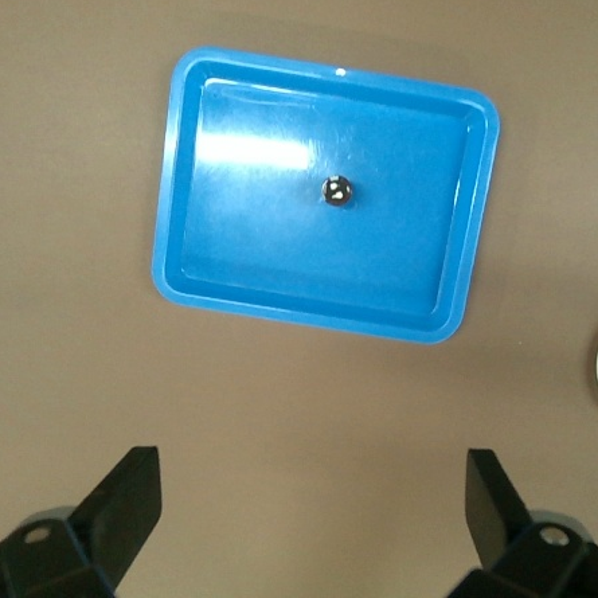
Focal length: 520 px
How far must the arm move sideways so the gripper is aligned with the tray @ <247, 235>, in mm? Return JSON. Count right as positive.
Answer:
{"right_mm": -97}
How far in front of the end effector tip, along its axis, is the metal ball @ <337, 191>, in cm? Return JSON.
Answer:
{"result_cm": 36.2}
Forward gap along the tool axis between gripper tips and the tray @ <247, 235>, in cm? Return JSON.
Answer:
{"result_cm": 41.3}
